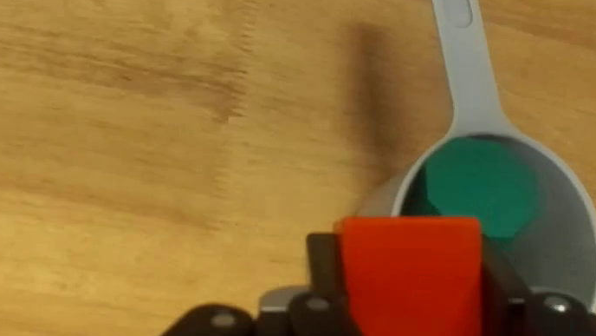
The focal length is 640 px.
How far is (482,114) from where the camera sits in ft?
0.753

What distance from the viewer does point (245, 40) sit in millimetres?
273

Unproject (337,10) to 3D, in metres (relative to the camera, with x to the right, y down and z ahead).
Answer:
(0.017, -0.070, 0.290)

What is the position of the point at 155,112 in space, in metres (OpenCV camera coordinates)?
(-0.057, -0.022, 0.254)

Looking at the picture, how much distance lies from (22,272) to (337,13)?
6.71 inches

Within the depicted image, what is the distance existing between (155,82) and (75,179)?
0.050 m

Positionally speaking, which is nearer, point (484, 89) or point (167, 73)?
point (484, 89)

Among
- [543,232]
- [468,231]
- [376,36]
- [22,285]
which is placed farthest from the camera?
[376,36]

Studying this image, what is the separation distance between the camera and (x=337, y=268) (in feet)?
0.474

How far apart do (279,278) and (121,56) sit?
0.109 metres

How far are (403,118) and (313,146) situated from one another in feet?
0.150

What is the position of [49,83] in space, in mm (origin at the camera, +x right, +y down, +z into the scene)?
(-95, -32, 244)

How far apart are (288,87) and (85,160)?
3.53 inches

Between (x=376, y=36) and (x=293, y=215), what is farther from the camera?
(x=376, y=36)

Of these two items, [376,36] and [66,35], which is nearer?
[66,35]

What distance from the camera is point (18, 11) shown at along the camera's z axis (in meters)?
0.246

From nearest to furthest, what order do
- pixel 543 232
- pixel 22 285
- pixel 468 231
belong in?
pixel 468 231 → pixel 22 285 → pixel 543 232

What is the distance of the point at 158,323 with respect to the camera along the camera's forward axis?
0.237 m

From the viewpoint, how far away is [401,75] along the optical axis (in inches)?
11.53

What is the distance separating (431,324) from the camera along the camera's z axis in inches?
5.73

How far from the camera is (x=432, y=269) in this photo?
0.482 ft

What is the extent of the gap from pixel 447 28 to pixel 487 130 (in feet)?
0.131

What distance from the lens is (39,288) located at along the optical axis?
22.7 cm
